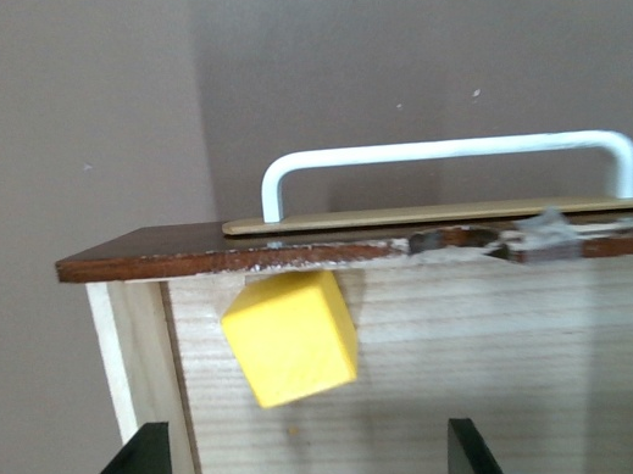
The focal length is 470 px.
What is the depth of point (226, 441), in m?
0.273
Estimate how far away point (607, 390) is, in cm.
25.6
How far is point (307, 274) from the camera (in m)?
0.213
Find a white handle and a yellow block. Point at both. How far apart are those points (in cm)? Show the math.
White handle: at (612, 141), depth ≈ 20.1 cm
Yellow block: at (287, 327), depth ≈ 20.4 cm
Offset in the image plane ≈ 16.1 cm
Depth offset = 20.4 - 20.1 = 0.3 cm
Total distance = √(offset in the image plane² + depth offset²) = √(16.1² + 0.3²) = 16.1 cm
